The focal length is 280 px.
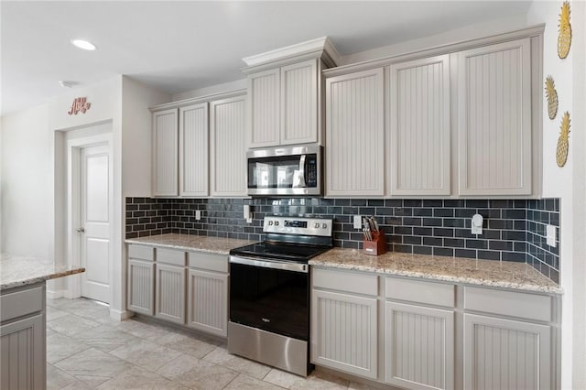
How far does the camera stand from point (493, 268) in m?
1.95

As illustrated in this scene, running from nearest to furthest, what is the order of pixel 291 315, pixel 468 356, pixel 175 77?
pixel 468 356, pixel 291 315, pixel 175 77

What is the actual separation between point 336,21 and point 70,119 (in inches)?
143

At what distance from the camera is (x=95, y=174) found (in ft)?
12.7

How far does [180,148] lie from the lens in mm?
3373

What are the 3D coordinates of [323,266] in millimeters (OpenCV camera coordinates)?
(234, 547, 2164)

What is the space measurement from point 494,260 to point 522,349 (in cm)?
71

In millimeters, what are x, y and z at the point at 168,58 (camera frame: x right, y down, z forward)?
(-1251, -1371, 2846)

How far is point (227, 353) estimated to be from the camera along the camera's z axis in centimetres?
255

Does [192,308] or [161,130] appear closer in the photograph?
[192,308]

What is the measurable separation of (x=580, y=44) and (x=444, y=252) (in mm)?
1545

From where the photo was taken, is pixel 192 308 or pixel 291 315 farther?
pixel 192 308

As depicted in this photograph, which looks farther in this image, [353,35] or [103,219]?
[103,219]

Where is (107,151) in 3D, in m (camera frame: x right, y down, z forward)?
(-2.43, -0.57, 3.72)

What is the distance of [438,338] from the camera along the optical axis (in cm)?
182

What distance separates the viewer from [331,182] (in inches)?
97.5

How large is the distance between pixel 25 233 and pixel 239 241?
3.87m

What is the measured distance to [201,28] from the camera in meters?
2.33

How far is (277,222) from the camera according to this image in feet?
9.75

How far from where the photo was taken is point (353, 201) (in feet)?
8.72

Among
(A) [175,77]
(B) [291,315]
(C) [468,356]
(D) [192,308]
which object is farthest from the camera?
(A) [175,77]

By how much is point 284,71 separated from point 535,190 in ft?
6.93

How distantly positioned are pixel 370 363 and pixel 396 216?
3.87 feet
